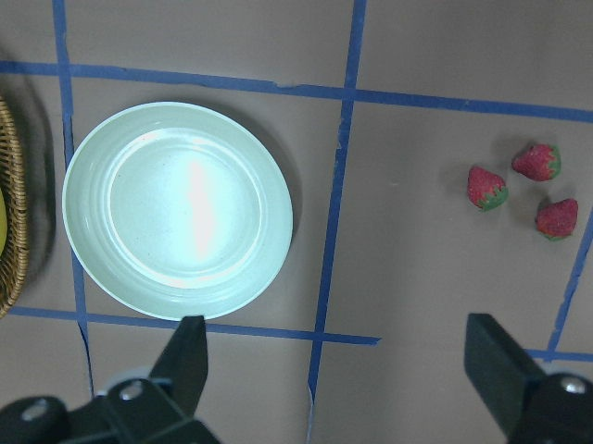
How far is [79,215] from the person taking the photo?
380 mm

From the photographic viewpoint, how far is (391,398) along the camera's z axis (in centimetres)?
46.4

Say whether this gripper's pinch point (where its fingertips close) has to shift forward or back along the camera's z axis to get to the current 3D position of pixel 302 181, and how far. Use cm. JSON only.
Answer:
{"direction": "forward", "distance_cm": 22.9}

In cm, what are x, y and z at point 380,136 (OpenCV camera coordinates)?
(6.6, -7.3, 37.5)

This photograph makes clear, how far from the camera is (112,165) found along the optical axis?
0.374m

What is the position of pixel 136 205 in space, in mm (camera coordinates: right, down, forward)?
(-150, -13, 390)

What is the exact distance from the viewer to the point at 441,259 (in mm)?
412

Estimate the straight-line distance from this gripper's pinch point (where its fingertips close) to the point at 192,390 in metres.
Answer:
0.056

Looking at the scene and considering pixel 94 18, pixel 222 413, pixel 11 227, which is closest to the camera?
pixel 94 18

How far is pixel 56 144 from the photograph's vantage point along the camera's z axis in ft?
1.242

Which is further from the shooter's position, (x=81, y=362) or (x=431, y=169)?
(x=81, y=362)

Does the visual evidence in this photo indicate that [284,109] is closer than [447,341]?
Yes

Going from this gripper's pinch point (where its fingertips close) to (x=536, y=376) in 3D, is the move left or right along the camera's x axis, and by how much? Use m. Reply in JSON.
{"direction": "right", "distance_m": 0.046}

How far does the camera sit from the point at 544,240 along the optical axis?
406mm

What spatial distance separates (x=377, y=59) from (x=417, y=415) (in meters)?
0.370

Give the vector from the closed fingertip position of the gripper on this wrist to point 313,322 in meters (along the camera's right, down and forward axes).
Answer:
(-0.001, 0.063, 0.275)

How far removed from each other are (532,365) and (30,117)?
0.413 metres

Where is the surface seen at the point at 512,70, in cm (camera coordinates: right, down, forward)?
(17.3, -12.5, 35.8)

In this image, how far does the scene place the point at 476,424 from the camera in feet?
1.556

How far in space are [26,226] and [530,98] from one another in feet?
1.440

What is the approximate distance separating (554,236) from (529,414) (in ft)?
1.114

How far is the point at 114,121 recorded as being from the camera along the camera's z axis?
0.348 m

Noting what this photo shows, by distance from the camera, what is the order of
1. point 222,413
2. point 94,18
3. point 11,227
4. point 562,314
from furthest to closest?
1. point 222,413
2. point 562,314
3. point 11,227
4. point 94,18

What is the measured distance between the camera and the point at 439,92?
1.193 feet

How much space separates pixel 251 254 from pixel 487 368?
29.2 cm

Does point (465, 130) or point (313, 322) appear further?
point (313, 322)

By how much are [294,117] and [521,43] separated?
194mm
